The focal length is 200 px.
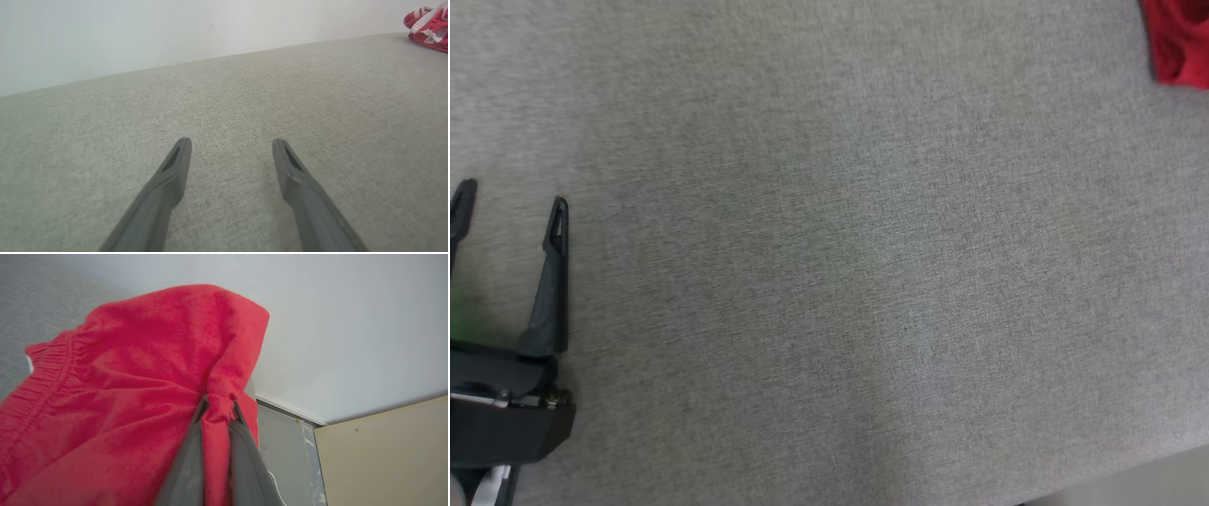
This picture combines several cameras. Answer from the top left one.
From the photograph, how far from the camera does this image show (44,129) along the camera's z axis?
0.144 metres

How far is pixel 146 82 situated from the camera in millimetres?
206

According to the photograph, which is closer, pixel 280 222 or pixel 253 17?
pixel 280 222

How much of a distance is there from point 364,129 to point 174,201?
0.449ft

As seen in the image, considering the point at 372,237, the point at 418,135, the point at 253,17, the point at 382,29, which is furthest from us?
the point at 382,29

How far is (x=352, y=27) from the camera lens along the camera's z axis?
24.15 inches

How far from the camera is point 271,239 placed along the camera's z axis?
3.26 inches

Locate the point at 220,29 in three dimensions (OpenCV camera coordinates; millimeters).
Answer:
(-7, -210, 454)

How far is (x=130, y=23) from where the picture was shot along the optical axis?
1.233 feet

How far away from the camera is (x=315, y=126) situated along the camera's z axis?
0.142m

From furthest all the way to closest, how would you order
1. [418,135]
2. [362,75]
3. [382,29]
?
[382,29] > [362,75] > [418,135]

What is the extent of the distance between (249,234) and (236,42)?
18.39 inches

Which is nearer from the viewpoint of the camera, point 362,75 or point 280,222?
point 280,222

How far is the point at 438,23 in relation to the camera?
1.041 ft

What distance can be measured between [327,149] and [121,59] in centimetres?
40.8

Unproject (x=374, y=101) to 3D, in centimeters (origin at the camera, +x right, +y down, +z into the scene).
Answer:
(12.9, -2.1, 17.1)

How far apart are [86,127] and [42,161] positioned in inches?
1.39

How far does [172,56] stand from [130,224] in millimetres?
427

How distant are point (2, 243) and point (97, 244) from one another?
44 millimetres

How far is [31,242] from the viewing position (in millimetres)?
81

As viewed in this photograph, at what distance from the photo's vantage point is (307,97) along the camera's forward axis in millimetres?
175

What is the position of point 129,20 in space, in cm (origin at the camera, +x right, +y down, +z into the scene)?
(-17.2, -19.1, 37.3)

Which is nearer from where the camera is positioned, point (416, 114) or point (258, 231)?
point (258, 231)
